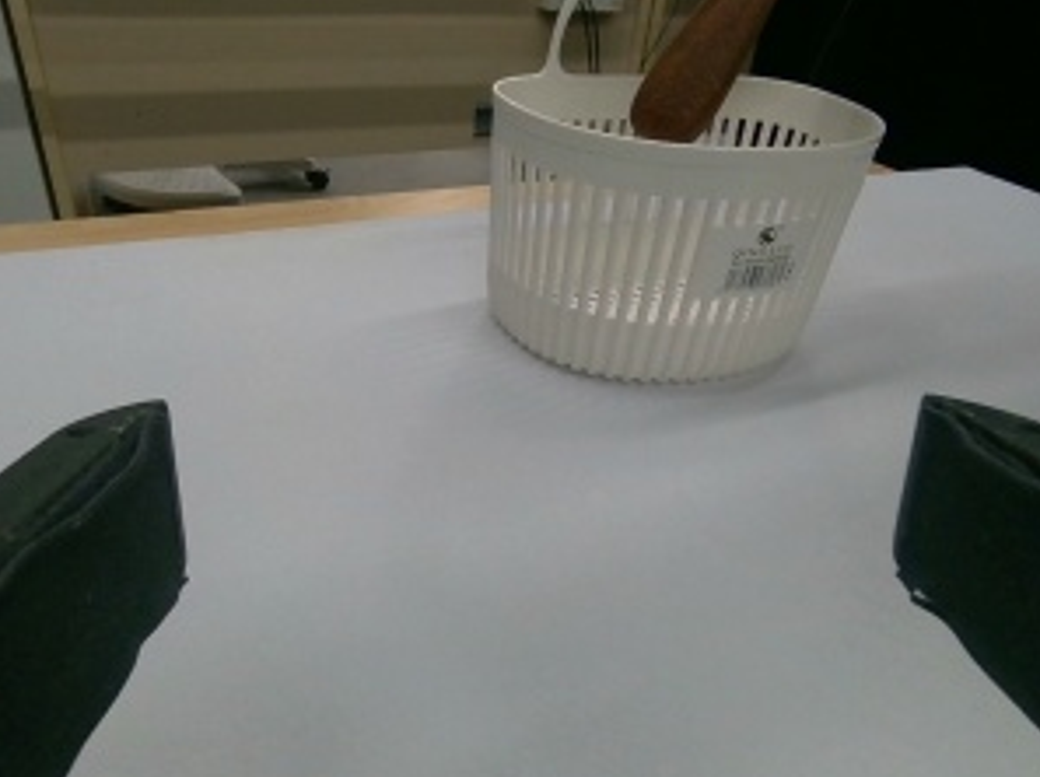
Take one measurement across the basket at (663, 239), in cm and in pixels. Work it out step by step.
Real size ≈ 15.0 cm
Edge pixels: (495, 113), (814, 296)
Apparent size = √((814 − 495)² + (296 − 113)²) = 368 px
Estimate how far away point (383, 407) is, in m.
0.29
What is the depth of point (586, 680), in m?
0.20
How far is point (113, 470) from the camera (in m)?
0.08
